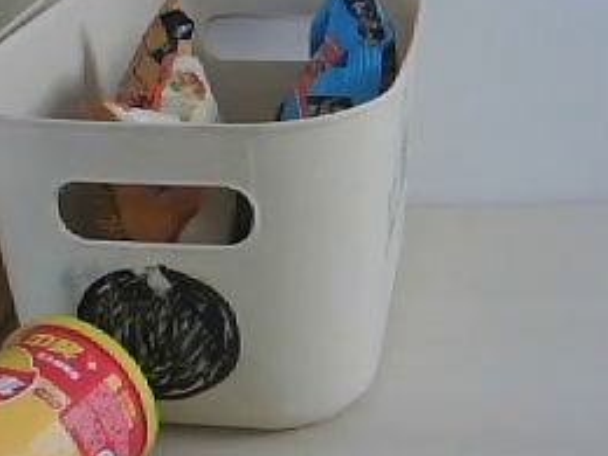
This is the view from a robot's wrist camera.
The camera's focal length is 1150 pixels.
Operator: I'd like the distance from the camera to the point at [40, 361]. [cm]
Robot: 41.4 centimeters
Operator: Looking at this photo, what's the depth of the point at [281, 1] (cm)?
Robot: 64.6 centimeters
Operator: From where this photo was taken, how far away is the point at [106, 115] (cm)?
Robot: 46.8 centimeters
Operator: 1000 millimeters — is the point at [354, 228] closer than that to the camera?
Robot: yes
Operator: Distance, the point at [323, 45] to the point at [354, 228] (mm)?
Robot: 172 millimeters
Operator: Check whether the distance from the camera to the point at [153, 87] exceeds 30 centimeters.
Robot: yes
